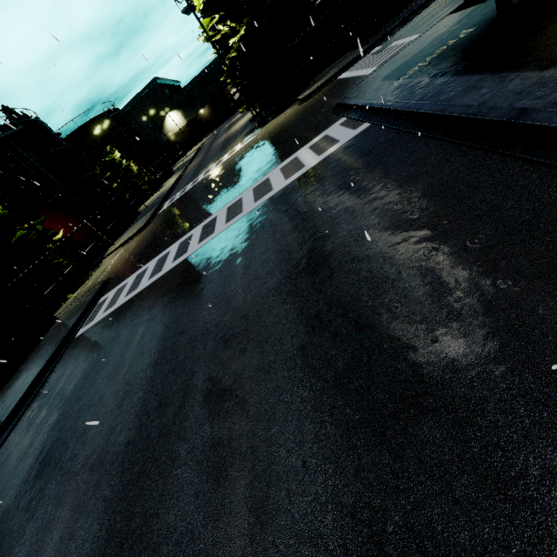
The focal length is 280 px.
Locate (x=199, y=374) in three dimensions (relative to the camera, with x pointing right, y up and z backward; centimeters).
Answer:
(-147, -179, -519)

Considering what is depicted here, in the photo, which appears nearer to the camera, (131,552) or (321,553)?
(321,553)

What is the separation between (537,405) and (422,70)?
33.1ft

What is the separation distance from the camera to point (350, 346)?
3.69 m

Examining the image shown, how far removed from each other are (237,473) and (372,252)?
373 centimetres

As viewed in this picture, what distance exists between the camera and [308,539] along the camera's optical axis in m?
2.55

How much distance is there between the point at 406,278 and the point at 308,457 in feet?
8.54

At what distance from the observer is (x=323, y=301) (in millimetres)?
4582

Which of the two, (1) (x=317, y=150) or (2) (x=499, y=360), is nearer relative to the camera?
(2) (x=499, y=360)

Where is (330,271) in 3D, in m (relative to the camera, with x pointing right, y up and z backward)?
(0.93, 0.13, -5.02)

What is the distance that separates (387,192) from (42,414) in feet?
37.2

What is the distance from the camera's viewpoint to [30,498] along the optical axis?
567cm

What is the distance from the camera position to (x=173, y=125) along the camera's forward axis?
70.1 meters

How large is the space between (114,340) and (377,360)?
8777mm

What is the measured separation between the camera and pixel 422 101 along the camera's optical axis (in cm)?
706

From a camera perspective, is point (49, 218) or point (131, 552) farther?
point (49, 218)

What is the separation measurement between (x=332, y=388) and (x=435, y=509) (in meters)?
1.44

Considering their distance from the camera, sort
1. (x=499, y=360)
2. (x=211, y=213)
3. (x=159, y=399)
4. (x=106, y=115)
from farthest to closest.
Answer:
(x=106, y=115) > (x=211, y=213) > (x=159, y=399) > (x=499, y=360)

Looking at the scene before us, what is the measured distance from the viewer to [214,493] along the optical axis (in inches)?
133

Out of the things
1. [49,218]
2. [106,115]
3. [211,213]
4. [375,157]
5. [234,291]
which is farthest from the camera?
[106,115]

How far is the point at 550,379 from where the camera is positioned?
2328 mm

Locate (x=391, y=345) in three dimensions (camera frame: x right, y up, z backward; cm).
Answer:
(136, -80, -337)

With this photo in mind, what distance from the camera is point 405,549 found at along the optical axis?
7.06 feet
